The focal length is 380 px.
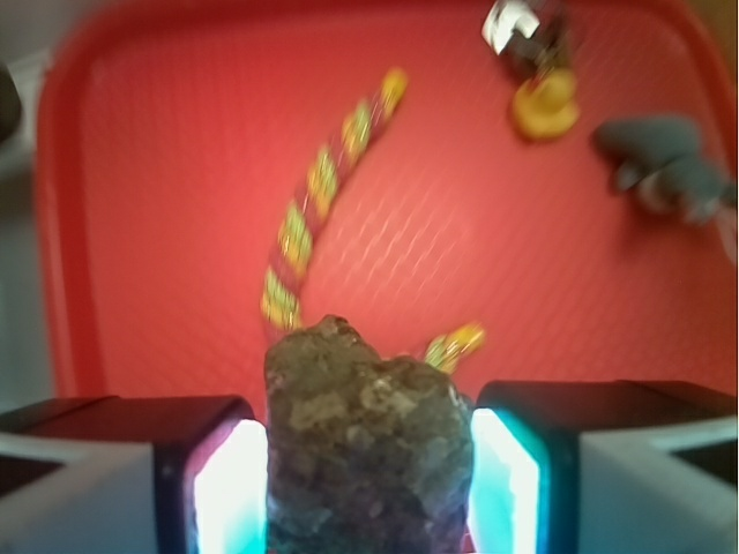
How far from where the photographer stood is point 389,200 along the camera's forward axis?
0.659 ft

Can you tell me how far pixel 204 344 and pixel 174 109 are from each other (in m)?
0.128

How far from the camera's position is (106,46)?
0.653 ft

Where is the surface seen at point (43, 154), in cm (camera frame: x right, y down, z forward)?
(-16.3, -6.8, 18.7)

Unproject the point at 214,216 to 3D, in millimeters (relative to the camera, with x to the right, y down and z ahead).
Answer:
(-71, -34, 196)

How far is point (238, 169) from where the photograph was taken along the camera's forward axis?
199mm

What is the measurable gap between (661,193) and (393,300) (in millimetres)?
152

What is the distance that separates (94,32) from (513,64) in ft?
0.781

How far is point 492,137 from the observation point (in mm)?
206

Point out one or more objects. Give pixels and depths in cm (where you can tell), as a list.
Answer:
- rock [366, 443]
- red plastic tray [151, 172]: 19.7 cm
- twisted rope toy [301, 230]

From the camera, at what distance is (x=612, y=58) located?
8.42 inches

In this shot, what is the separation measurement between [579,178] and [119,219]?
0.250 meters

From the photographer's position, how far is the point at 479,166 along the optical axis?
8.05 inches

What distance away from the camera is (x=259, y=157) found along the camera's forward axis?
0.656 ft

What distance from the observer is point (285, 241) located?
18.4 centimetres
